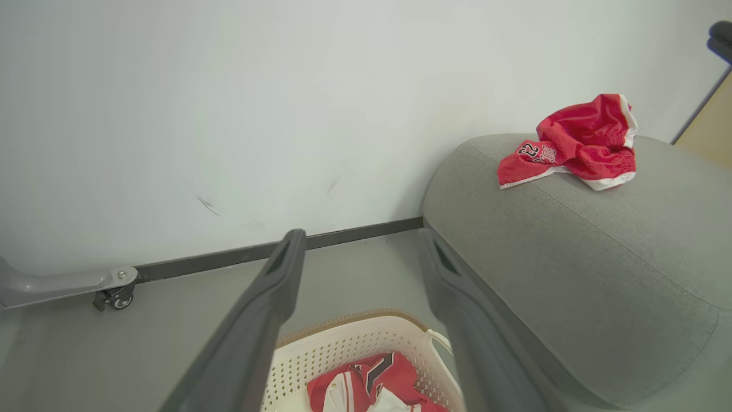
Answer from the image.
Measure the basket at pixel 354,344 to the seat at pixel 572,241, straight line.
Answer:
That's roughly 0.392 m.
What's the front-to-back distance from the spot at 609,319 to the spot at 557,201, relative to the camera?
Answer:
It's 0.079 m deeper.
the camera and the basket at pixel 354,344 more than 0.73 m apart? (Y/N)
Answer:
N
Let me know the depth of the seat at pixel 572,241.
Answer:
0.450 m or so.
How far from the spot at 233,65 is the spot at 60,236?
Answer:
About 0.418 m apart.
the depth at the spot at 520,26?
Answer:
The depth is 0.599 m.
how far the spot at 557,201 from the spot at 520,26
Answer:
0.400 m
